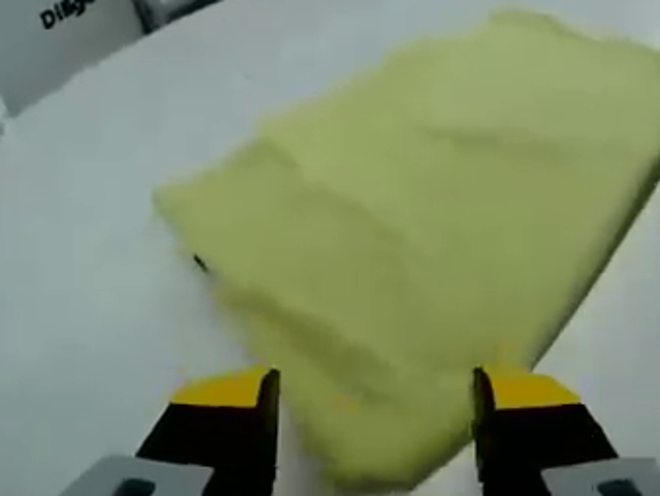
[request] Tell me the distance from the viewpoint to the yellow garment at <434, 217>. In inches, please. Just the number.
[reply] 7.2
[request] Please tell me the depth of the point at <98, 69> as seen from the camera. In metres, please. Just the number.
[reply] 0.699
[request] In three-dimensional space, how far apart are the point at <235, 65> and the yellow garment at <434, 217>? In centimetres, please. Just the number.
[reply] 34.7
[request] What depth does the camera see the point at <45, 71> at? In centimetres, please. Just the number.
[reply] 182.9
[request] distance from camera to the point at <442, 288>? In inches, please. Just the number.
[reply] 6.2
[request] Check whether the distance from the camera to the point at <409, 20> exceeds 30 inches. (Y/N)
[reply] N.
